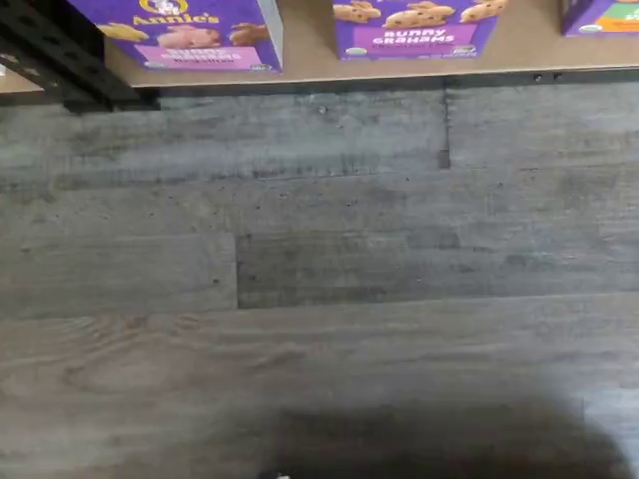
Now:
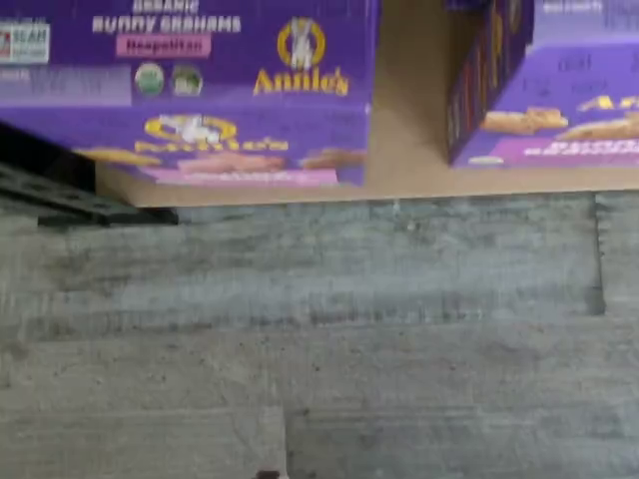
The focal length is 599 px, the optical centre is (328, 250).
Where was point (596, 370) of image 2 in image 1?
[443, 205]
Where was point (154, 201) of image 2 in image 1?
[143, 82]
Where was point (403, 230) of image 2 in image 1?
[317, 113]
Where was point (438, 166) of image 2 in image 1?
[331, 59]
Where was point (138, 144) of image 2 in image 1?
[135, 18]
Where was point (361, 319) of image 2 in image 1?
[288, 174]
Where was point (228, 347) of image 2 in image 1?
[196, 194]
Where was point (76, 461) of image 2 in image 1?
[91, 271]
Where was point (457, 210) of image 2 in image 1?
[354, 98]
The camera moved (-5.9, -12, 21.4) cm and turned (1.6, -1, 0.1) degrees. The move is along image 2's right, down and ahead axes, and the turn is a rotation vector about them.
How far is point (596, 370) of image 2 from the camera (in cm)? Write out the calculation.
Same point in image 1: (443, 205)
Lens distortion: small
With the camera's turn undone = (443, 205) rotated by (-1.6, 1, -0.1) degrees = (454, 221)
Disparity in y = 221 - 370 = -149 px
Pixels from centre = 221 - 250 = -29 px
Depth = (focal length × move down - pixels from centre × move ahead) / disparity = (599 × (-12) - (-29) × 21.4) / (-149) = (-7188 - (-620.6)) / (-149) = -6567.4 / (-149) = 44.1 cm
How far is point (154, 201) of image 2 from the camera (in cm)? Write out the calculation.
Same point in image 1: (143, 82)
Lens distortion: small
With the camera's turn undone = (143, 82) rotated by (-1.6, 1, -0.1) degrees = (155, 101)
Disparity in y = 101 - 201 = -100 px
Pixels from centre = 101 - 250 = -149 px
Depth = (focal length × move down - pixels from centre × move ahead) / disparity = (599 × (-12) - (-149) × 21.4) / (-100) = (-7188 - (-3188.6)) / (-100) = -3999.4 / (-100) = 40.0 cm
